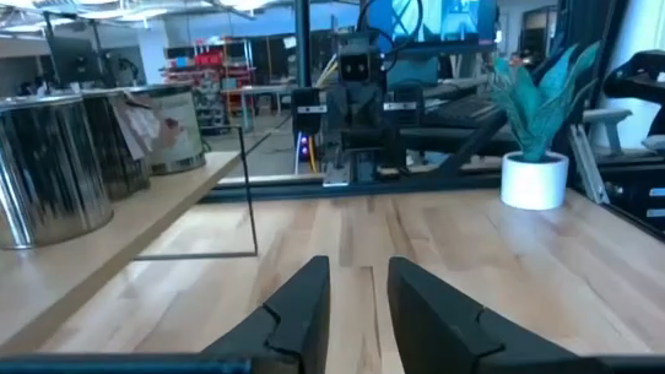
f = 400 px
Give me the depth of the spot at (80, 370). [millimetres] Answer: 35 mm
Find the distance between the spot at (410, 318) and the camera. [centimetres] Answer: 8.6 cm
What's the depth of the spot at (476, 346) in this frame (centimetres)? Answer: 6.1 cm
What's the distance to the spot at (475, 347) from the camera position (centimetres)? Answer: 6.0 cm
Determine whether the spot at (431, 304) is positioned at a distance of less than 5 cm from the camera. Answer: Nope
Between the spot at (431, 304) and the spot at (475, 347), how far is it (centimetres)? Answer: 1.6 cm
